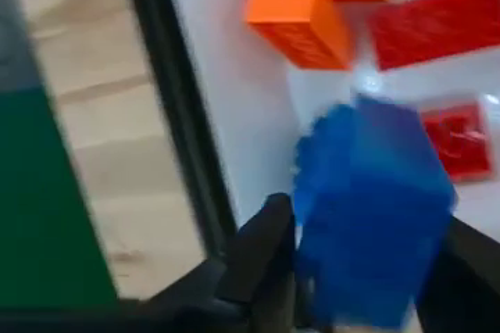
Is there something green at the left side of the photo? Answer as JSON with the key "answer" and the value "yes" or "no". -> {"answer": "yes"}
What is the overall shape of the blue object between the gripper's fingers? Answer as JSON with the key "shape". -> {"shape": "rectangular block"}
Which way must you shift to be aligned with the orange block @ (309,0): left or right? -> left
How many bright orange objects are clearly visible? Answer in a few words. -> One
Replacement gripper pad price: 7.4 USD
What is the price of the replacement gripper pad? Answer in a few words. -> 7.4 USD
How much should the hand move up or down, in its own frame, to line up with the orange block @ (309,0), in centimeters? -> up 4.4
